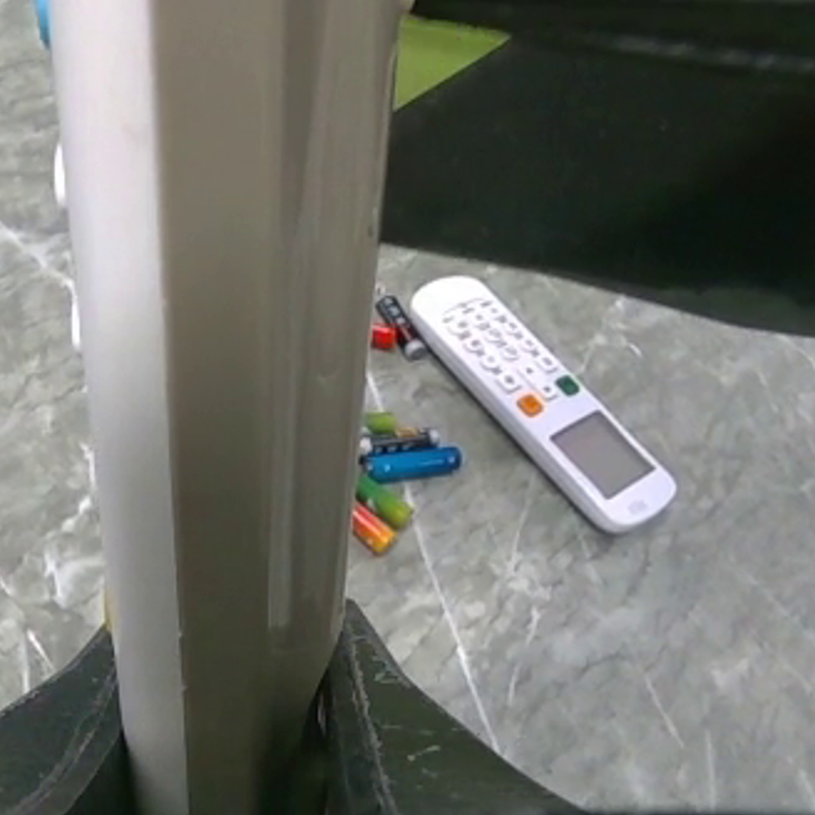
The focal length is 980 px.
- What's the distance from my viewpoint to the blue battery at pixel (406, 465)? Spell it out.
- Four hundred millimetres.
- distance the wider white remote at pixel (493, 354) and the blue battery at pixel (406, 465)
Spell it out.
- Seventy-six millimetres.
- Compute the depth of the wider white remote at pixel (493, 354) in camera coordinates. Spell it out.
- Four hundred thirty-five millimetres.
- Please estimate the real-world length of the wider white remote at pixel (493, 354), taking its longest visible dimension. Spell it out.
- One hundred forty-four millimetres.
